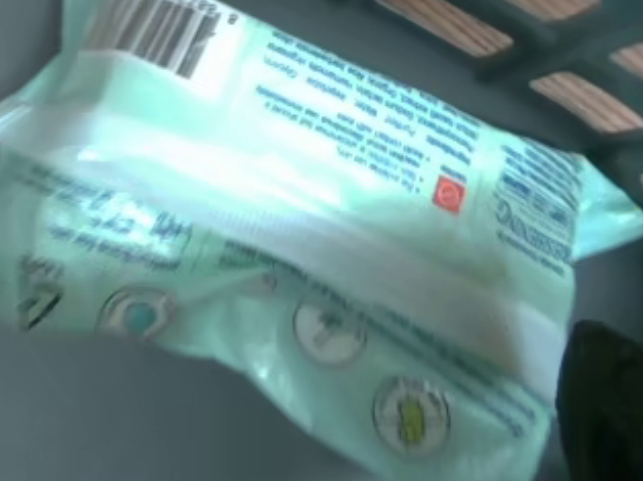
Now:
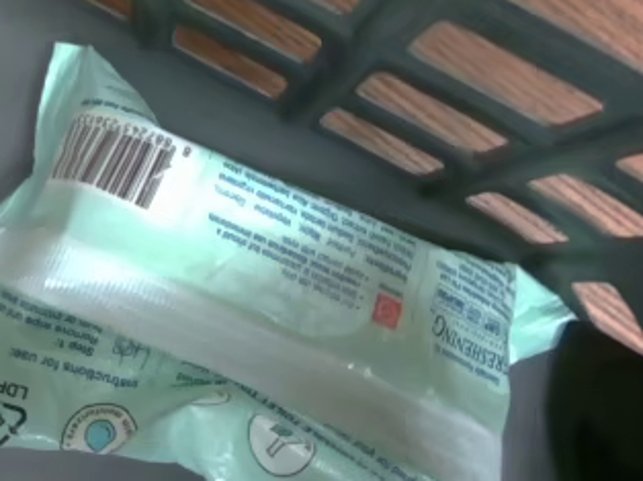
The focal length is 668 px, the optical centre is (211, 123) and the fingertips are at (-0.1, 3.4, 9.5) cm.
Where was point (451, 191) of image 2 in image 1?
[517, 74]
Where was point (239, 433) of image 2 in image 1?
[285, 321]
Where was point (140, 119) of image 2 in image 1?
out of view
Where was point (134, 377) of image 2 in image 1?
[174, 259]
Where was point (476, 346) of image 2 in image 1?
[542, 236]
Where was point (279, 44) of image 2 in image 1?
out of view
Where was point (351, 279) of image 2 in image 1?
[410, 159]
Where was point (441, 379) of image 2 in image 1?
[504, 268]
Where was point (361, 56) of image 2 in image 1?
out of view
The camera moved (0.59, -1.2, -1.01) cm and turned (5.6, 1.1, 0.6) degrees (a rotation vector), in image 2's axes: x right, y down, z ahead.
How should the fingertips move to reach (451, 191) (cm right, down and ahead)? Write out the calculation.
In image 1: (517, 74)
Lens distortion: small
Corrected for the turn = (517, 74) rotated by (-5.6, -1.1, -0.6) degrees = (501, 136)
Shift in y = 136 - 191 = -55 px
Pixels from centre = 136 - 123 = 13 px
Depth = (focal length * move down - pixels from centre * move ahead) / shift = (668 * (-1.2) - 13 * (-1.01)) / (-55) = (-801.6 - (-13.13)) / (-55) = -788.47 / (-55) = 14.3 cm
Right of the camera = (x - centre x) * depth / focal length = (451 - 211) * 14.3 / 668 = 5.1 cm
Down from the camera = (y - centre y) * depth / focal length = (191 - 123) * 14.3 / 668 = 1.5 cm
From the fingertips = (right, down, depth) - fingertips = (5.1, 1.5, 14.3) - (-0.1, 3.4, 9.5) = (5.2, -1.9, 4.8) cm
Would closing now pinch that exact spot? no
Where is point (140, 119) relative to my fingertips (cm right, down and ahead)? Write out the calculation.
In image 1: out of view, so can't triangulate
Depth: about 13.0 cm
Right of the camera = (x - centre x) * depth / focal length = (140 - 211) * 13.0 / 668 = -1.4 cm
Down from the camera = (y - centre y) * depth / focal length = (119 - 123) * 13.0 / 668 = -0.1 cm
From the fingertips = (right, down, depth) - fingertips = (-1.4, -0.1, 13.0) - (-0.1, 3.4, 9.5) = (-1.3, -3.5, 3.5) cm
Would closing now pinch that exact spot? no
